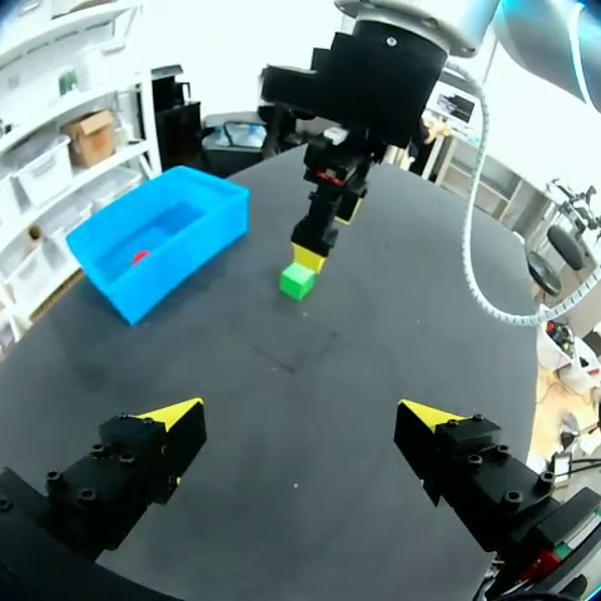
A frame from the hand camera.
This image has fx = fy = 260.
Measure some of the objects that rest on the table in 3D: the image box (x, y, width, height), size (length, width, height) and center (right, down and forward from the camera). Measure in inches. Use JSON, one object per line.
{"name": "green cube", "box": [279, 263, 37, 37], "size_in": [1.4, 1.2, 1.1], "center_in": [-0.2, -0.8, 12.5]}

